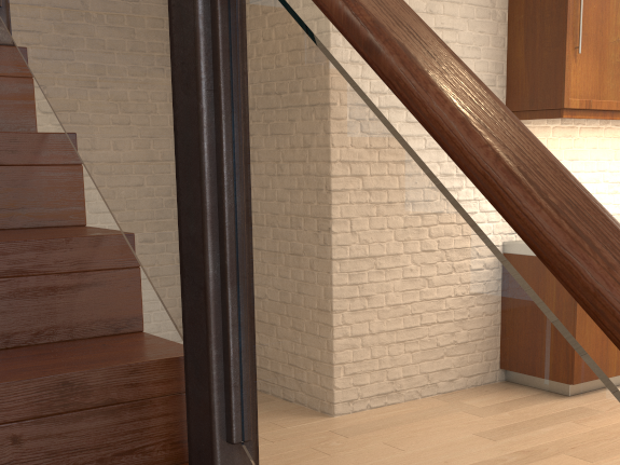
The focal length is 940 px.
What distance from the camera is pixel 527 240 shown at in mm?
876

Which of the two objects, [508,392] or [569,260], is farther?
[508,392]

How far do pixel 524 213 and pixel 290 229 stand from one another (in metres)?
0.47

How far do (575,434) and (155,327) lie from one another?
18.1 feet

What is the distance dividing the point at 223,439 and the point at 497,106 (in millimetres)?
705

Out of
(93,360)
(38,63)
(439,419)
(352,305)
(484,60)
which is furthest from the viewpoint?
(484,60)

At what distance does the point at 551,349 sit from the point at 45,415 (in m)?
0.87

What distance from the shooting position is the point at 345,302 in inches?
47.0

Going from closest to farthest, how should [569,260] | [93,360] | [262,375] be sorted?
[569,260] < [262,375] < [93,360]

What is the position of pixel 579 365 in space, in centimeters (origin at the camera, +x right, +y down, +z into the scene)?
(26, 13, 89)

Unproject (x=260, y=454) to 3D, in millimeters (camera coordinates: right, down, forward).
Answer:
(-75, 333, 1389)

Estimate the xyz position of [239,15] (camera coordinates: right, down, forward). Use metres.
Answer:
(-0.10, -0.30, 1.36)

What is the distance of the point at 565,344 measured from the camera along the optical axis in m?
0.90

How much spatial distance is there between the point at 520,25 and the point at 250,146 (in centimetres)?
468

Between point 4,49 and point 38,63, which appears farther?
point 4,49

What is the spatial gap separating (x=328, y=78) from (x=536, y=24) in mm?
4706

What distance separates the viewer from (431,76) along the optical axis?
101cm

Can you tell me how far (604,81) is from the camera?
5.69 m

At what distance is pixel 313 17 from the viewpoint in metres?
5.16

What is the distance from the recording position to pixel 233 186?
140 cm

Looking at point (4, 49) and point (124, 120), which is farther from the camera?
point (4, 49)

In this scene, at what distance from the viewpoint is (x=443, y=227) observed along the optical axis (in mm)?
1038

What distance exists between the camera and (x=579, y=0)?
5.51 meters
